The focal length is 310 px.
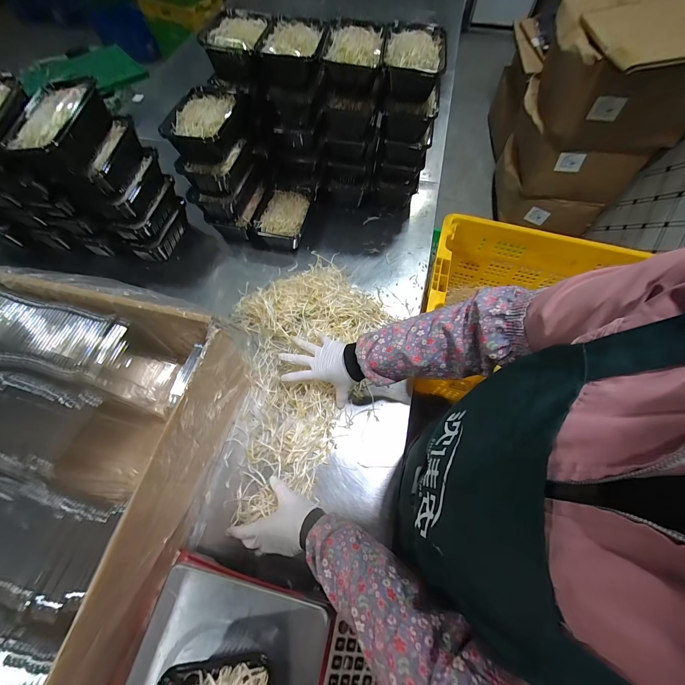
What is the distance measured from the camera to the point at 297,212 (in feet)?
2.492

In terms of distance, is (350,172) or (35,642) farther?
(350,172)

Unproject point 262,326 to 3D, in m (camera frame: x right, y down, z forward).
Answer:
(-0.174, -0.036, 0.667)

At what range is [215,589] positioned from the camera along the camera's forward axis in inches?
15.73

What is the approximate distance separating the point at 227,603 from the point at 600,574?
0.419 metres

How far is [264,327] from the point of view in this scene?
66.8 cm

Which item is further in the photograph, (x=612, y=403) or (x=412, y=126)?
(x=412, y=126)

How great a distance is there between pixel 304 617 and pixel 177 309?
0.455m

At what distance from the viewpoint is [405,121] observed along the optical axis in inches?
25.09

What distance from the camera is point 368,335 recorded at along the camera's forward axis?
0.519m

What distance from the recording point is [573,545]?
19.2 cm

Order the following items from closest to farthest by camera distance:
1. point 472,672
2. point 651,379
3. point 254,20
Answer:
point 651,379
point 472,672
point 254,20

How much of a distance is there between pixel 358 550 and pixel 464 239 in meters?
0.725

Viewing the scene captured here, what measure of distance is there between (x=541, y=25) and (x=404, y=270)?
7.512 feet

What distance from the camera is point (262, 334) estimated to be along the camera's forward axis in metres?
0.675

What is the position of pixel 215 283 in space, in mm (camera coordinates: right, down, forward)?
(-323, -149, 775)

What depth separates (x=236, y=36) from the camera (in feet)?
1.984

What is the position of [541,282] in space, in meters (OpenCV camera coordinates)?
(0.542, -0.164, 0.830)

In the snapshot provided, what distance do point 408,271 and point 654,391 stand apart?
598 millimetres

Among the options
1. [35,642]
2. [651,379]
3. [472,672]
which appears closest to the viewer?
[651,379]

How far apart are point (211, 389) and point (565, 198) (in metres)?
1.973

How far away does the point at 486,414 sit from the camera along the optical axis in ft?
1.007

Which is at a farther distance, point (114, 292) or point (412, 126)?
point (412, 126)
